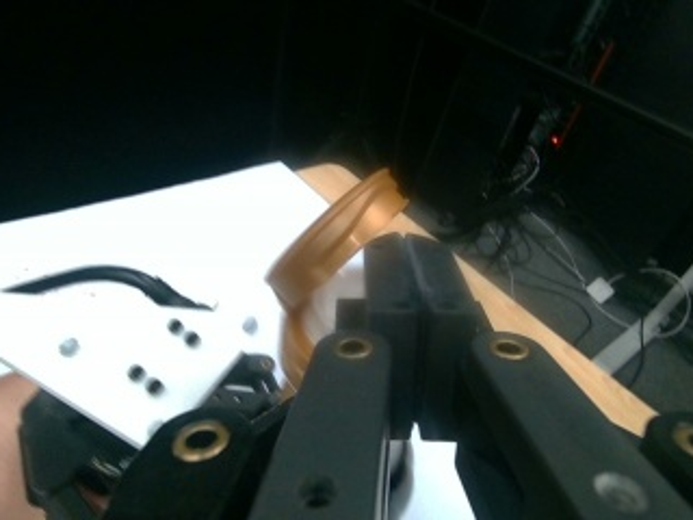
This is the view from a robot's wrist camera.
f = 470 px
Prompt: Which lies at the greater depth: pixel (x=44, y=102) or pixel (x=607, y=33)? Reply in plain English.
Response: Out of pixel (x=44, y=102) and pixel (x=607, y=33), the one further from the camera is pixel (x=607, y=33).

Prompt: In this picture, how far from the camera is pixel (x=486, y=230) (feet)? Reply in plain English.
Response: The range from the camera to pixel (x=486, y=230) is 6.1 ft.

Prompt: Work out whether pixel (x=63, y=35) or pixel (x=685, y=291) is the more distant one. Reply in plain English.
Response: In this photo, of pixel (x=63, y=35) and pixel (x=685, y=291), the more distant one is pixel (x=685, y=291).

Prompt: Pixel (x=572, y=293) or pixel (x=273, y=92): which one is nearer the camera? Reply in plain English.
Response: In this photo, of pixel (x=572, y=293) and pixel (x=273, y=92), the one closer to the camera is pixel (x=273, y=92).

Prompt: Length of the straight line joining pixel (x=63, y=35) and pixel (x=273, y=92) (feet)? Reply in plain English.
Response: The 3D distance between pixel (x=63, y=35) and pixel (x=273, y=92) comes to 1.7 ft.

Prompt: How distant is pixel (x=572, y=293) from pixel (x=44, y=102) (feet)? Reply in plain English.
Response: The vector from pixel (x=44, y=102) to pixel (x=572, y=293) has a length of 5.3 ft.

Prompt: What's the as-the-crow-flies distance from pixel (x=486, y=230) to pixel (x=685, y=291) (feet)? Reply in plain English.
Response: The real-world distance between pixel (x=486, y=230) and pixel (x=685, y=291) is approximately 2.3 ft.

